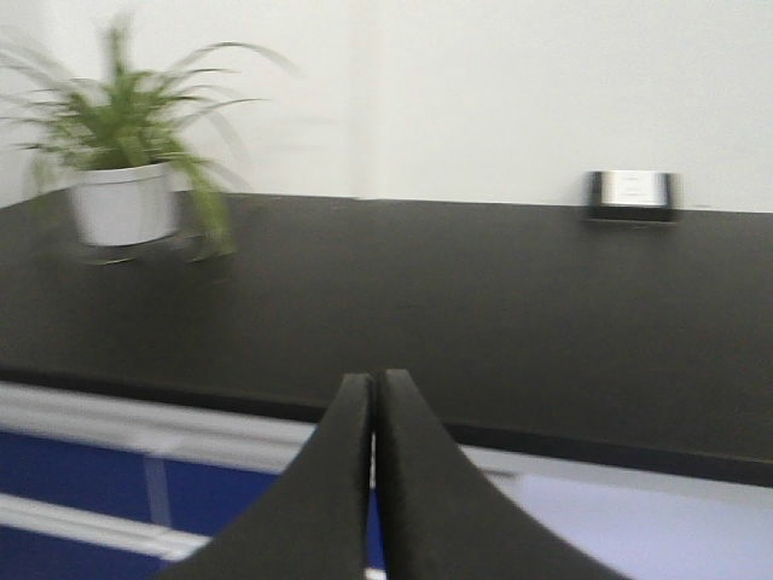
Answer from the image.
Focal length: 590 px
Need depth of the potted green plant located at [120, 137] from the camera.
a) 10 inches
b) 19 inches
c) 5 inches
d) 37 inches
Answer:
d
